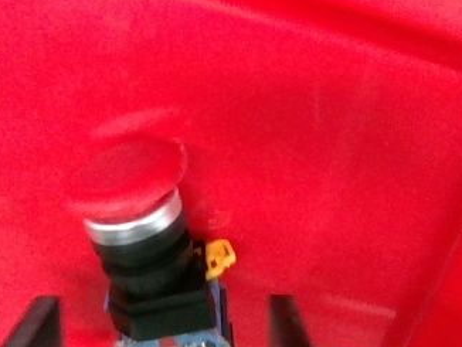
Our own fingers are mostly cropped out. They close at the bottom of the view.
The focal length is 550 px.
in gripper-cam coordinates, is the red-capped button an up move or a down move?
Up

How far is the red-capped button from where the picture was taken? No need to be exact. Say it as you would aloud.
Six inches

